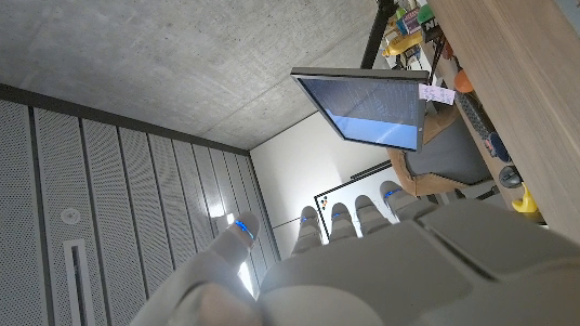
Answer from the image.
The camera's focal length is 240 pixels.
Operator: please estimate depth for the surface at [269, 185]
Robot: 2.643 m.
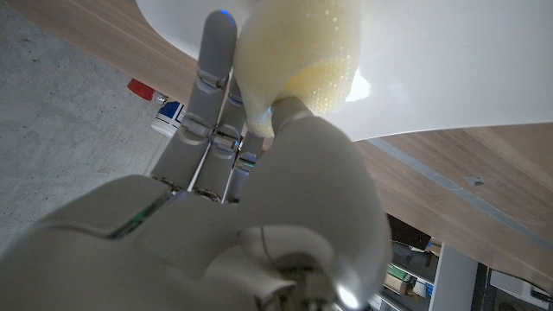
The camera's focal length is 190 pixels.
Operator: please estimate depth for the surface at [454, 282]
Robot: 1.505 m.
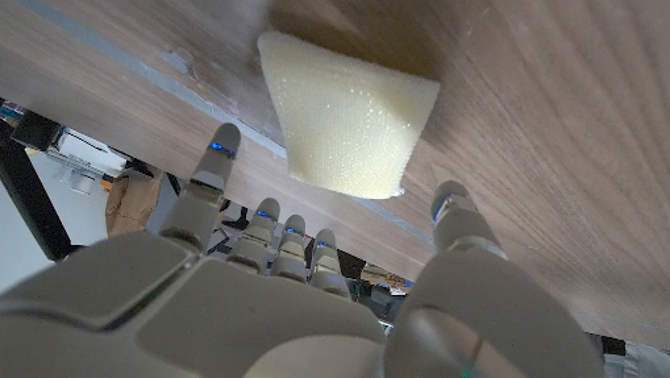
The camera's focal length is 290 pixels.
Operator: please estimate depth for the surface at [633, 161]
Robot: 0.125 m.
